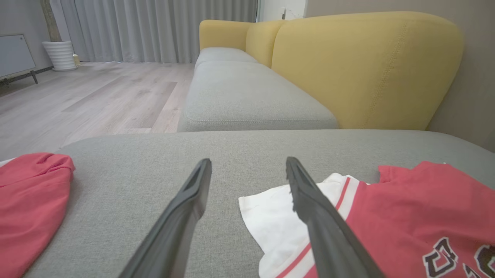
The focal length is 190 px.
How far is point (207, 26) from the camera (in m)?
2.455
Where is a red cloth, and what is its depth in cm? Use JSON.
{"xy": [36, 174], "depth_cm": 23.3}
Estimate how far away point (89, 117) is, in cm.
129.4
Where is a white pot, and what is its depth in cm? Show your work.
Location: (59, 48)
Endpoints: (50, 57), (72, 52)
Apparent size = √((72 − 50)² + (57 − 52)²) = 23 px
Real size ≈ 28.0 cm
Distance from the camera = focal length × real size / apparent size = 190 × 28.0 / 23 = 231.3 cm
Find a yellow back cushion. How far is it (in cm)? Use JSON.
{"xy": [373, 61], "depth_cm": 57.6}
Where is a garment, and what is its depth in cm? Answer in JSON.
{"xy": [420, 219], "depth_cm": 19.1}
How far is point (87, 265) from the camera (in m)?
0.176
